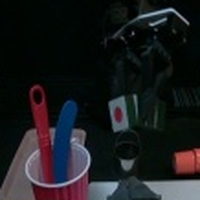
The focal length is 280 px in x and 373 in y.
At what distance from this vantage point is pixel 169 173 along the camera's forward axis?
0.44 metres

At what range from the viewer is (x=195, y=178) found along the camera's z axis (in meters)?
0.43

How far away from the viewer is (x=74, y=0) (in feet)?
2.08

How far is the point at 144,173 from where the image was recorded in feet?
1.46

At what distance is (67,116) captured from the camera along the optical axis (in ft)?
1.16

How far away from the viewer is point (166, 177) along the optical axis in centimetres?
43.6

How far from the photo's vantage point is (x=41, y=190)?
1.023ft

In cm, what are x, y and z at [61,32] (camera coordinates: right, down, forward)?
(-8.4, -11.0, 65.2)

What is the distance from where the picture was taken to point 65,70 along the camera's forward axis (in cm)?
67.3

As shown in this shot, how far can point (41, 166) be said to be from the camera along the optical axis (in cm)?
35.1
